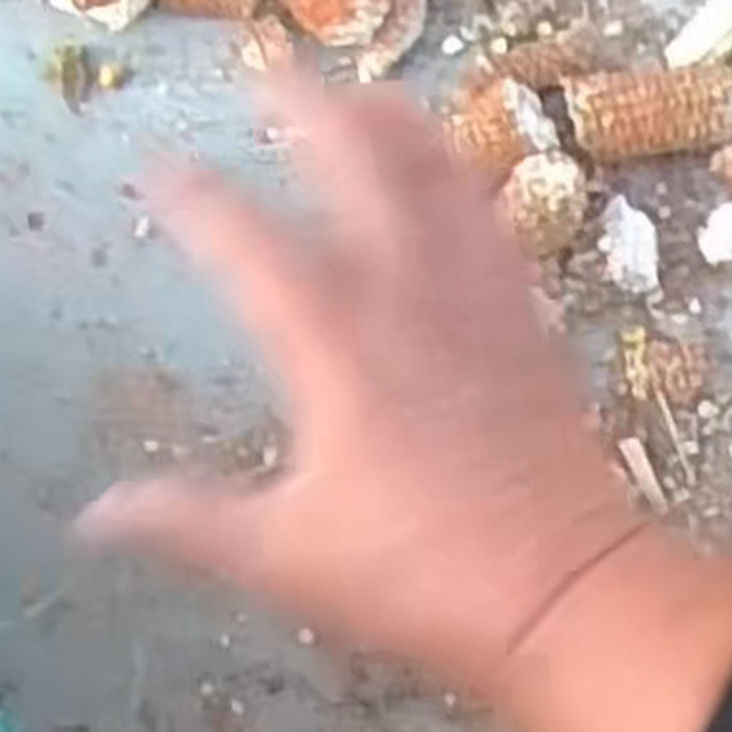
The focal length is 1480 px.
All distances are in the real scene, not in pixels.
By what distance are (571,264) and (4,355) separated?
19.7 cm

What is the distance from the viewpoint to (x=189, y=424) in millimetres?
510

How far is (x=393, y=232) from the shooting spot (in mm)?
346

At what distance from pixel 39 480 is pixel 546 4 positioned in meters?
0.237

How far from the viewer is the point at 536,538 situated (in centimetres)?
32.0

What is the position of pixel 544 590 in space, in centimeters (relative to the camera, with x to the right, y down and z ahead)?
(3.8, 4.8, 31.7)

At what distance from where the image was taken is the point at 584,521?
331mm

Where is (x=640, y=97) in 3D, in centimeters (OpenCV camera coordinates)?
(8.9, -8.7, 47.4)

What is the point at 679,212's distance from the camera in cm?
49.6

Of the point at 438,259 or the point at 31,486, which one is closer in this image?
the point at 438,259

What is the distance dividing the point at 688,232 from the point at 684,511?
9.4 centimetres

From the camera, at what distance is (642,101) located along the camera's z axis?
474 millimetres

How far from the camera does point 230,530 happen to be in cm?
34.2

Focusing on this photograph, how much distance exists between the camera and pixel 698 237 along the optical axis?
49.1cm

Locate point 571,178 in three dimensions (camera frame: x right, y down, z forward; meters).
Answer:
(0.065, -0.060, 0.469)

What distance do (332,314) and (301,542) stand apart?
52mm

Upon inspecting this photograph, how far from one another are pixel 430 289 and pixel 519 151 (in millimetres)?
148

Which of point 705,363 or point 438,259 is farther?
point 705,363

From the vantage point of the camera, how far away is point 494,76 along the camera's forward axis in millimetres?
494

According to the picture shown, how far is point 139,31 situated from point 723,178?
208mm

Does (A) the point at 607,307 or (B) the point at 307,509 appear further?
(A) the point at 607,307
